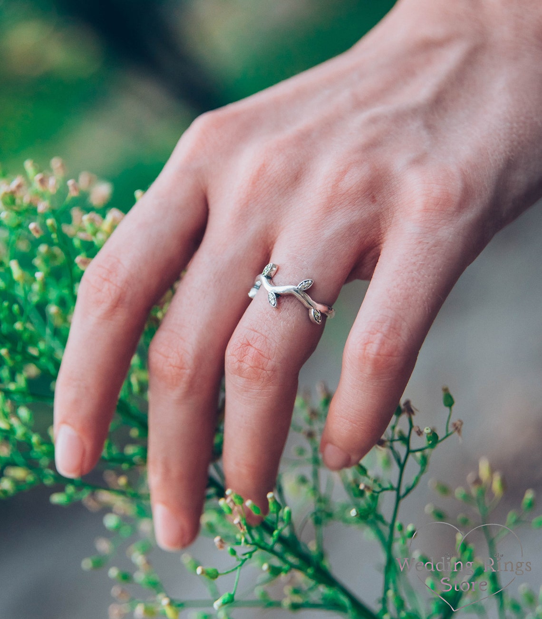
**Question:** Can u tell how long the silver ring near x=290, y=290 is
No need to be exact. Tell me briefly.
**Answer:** Around 20 millimetres, longest side.

